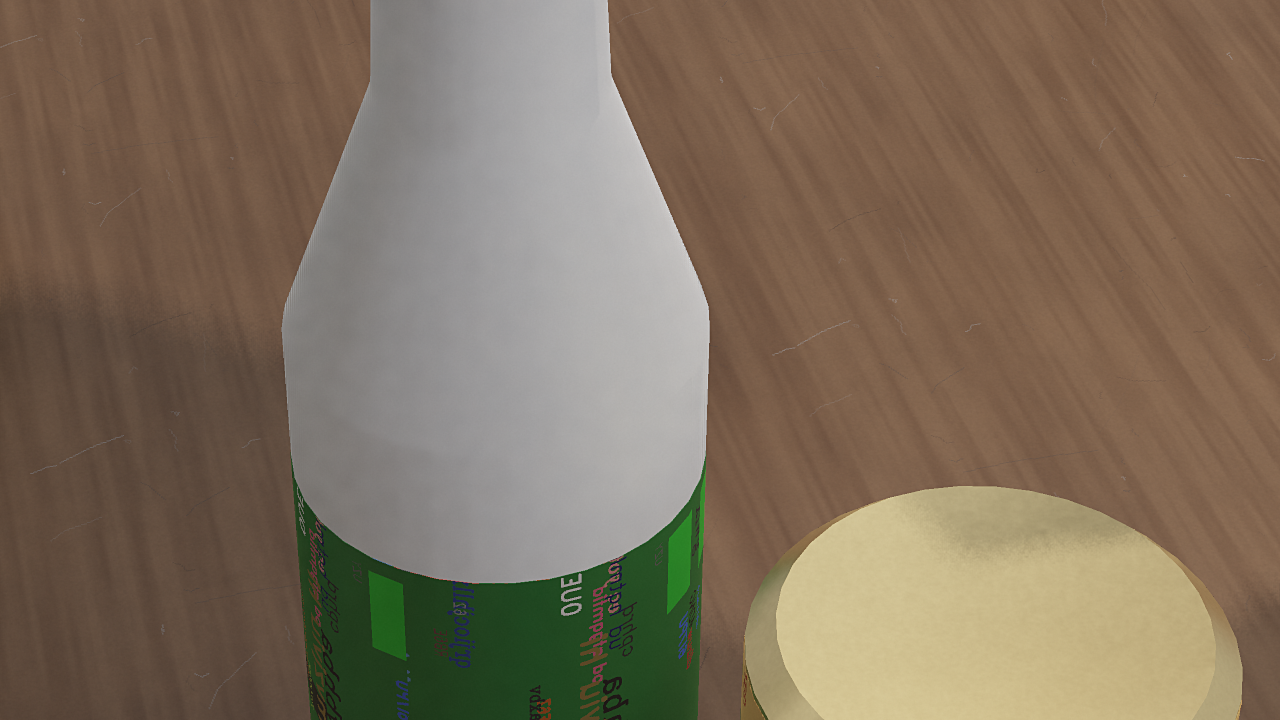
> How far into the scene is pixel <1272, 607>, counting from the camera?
59.2 cm
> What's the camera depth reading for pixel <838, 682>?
40.1 cm
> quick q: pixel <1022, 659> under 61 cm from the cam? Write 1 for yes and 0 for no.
1
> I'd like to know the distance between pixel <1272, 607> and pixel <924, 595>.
19.7 cm
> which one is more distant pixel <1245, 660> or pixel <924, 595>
pixel <1245, 660>
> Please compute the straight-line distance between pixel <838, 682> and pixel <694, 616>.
6.0 cm
